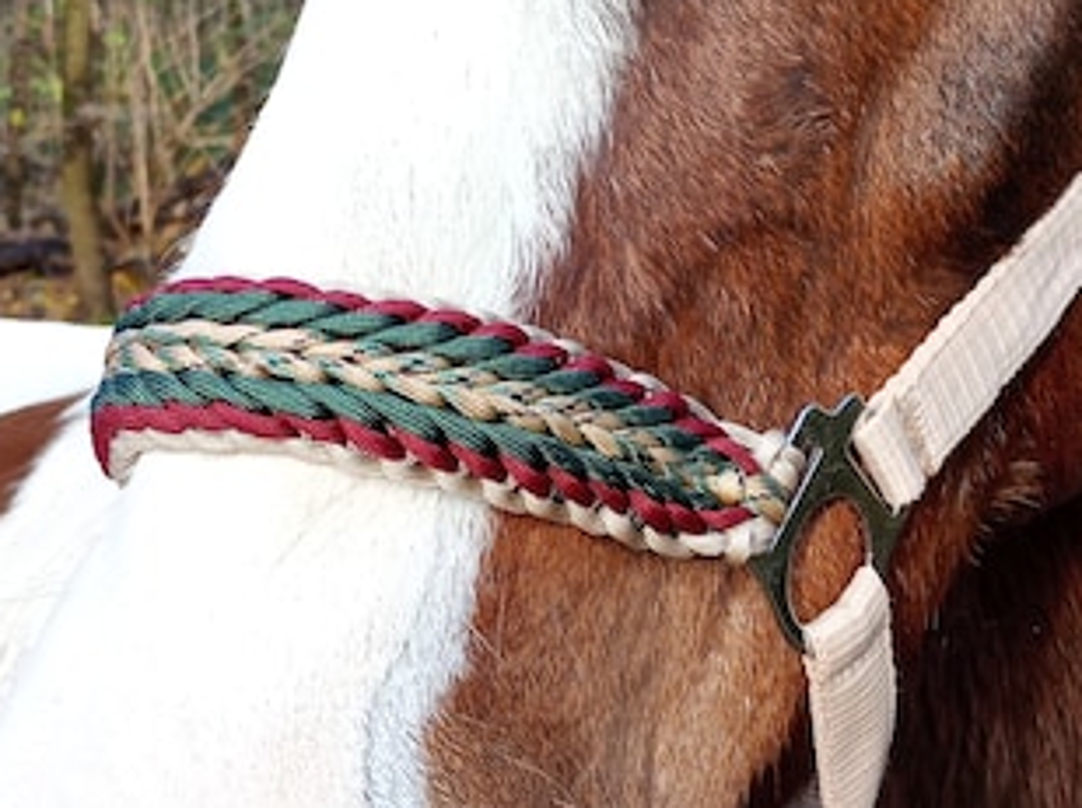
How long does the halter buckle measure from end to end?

6.7 centimetres

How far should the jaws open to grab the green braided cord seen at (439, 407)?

3.9 centimetres

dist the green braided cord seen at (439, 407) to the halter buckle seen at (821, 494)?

11.8 centimetres

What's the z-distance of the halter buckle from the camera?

68.0 centimetres

